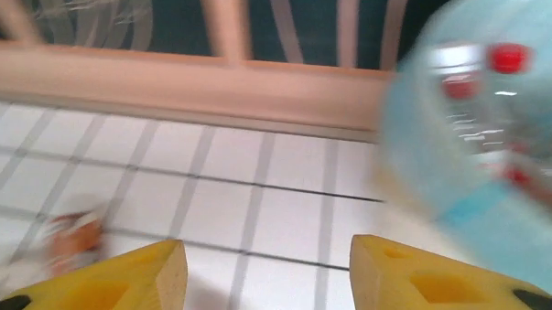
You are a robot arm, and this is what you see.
Prompt: Tell me how much farther the gripper must advance to line up with the bottle at (x=457, y=62). Use mm.
Response: roughly 173 mm

Prompt: how much left or right till im lined up with the bottle at (x=457, y=62)
Use mm.
Response: right: 134 mm

